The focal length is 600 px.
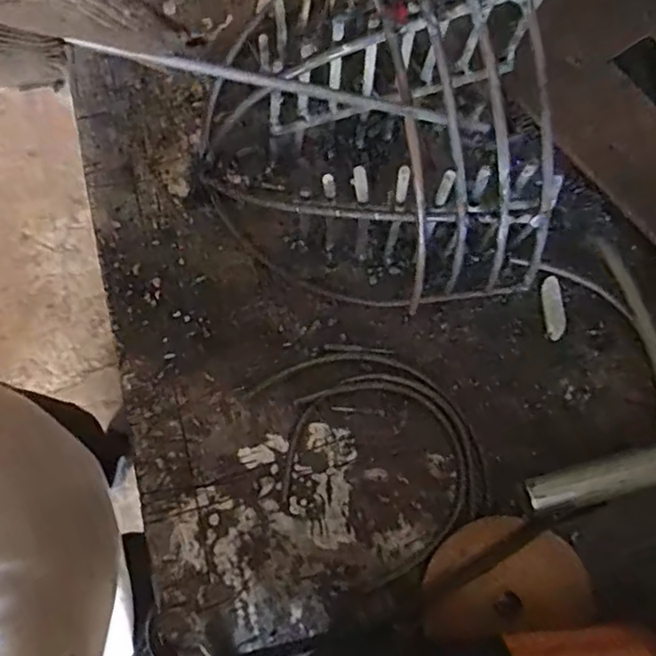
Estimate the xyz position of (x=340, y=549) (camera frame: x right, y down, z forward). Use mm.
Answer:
(7, 128, 350)

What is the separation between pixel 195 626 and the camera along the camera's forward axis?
0.337 meters

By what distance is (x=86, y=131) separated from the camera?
395 millimetres

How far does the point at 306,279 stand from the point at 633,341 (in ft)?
0.680

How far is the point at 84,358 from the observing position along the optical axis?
1.281 meters

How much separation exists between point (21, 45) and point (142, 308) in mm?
191

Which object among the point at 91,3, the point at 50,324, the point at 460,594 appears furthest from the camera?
the point at 50,324

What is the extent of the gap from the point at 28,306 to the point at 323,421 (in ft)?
3.705

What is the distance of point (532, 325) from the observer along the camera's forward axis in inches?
14.93

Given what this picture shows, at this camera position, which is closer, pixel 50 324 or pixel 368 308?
pixel 368 308

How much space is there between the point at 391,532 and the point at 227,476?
0.102 m

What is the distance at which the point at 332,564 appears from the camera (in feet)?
1.142

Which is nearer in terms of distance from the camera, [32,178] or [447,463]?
[447,463]

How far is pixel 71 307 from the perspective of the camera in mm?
1298

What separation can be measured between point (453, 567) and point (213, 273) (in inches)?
8.87

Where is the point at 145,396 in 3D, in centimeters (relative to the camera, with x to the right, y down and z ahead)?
(-11.0, 4.2, 36.5)

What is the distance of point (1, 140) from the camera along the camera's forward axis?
138.3 centimetres

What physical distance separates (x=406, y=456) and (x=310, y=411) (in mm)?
64

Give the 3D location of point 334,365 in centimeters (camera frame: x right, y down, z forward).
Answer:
(0.4, 2.3, 37.1)

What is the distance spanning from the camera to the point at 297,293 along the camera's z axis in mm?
384

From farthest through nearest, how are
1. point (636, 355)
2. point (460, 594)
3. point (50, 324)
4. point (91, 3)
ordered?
point (50, 324), point (636, 355), point (460, 594), point (91, 3)

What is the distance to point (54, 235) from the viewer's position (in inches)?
52.34

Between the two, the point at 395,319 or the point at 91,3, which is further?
the point at 395,319
